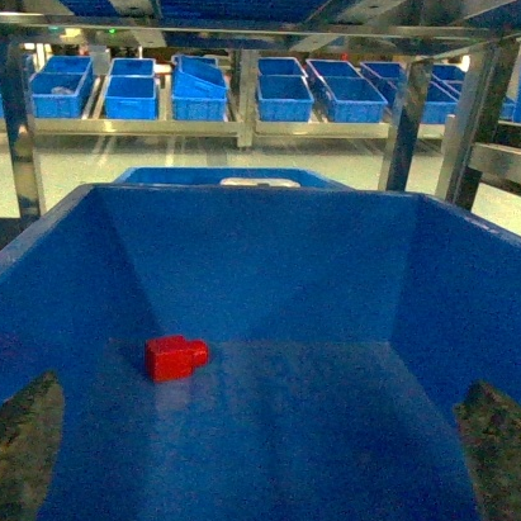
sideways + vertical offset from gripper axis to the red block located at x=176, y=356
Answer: It's 2.0 in left and 9.3 in down.
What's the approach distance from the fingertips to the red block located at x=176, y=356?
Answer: Approx. 11.7 in.
